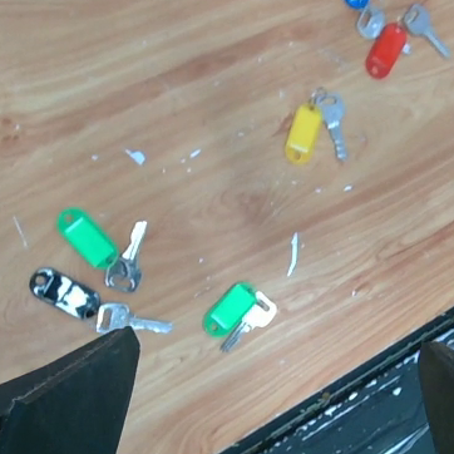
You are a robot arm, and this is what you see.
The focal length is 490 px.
**Question:** In the picture, is moving to the yellow key seen at 302,132 from the centre a move away from or towards the left edge?
**Answer:** away from

**Question:** Which side of the red key seen at 384,50, left or right as the camera sees it, would you poke so that it slides closer to the yellow key seen at 302,132?
**Answer:** right

**Question:** Suppose the red key seen at 384,50 gets bumped leftward in the photo. Does that move it toward the centre?
**Answer:** yes

**Question:** If y increases upward from the bottom of the image, is the y of the red key seen at 384,50 minus the y of the yellow key seen at 302,132 positive or negative?
**Answer:** positive

